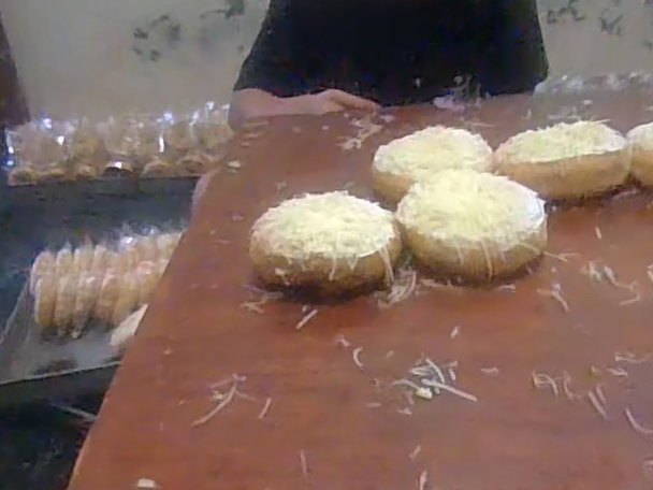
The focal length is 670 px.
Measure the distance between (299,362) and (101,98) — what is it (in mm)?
2049

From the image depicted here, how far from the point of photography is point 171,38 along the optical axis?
2.178 meters

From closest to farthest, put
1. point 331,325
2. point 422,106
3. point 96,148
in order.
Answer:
1. point 331,325
2. point 422,106
3. point 96,148

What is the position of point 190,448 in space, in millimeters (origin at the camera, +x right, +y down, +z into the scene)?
(-67, 100, 326)

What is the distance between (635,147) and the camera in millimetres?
532

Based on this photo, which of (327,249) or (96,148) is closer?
(327,249)

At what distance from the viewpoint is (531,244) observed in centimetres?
42.9

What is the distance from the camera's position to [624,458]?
29.7cm

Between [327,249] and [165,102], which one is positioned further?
[165,102]

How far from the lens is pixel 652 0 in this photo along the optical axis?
6.567 feet

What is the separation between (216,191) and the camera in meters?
0.602

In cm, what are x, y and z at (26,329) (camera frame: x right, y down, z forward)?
(-57.4, 16.1, 127.3)

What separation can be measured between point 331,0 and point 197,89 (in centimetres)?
117.7

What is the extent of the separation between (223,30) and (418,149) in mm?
1793

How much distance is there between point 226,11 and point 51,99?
0.648m

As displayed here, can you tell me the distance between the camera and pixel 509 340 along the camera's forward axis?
1.239 ft

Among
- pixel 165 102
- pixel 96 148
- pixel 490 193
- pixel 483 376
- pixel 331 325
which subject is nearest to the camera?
pixel 483 376

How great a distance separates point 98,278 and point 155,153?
0.845 metres

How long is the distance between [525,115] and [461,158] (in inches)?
8.37

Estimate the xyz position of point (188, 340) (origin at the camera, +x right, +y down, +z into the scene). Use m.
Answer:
(-0.083, 0.057, 0.402)

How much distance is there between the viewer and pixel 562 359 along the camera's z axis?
1.183ft

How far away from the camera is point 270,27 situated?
1.172 metres

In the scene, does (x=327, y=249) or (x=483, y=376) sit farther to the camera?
(x=327, y=249)
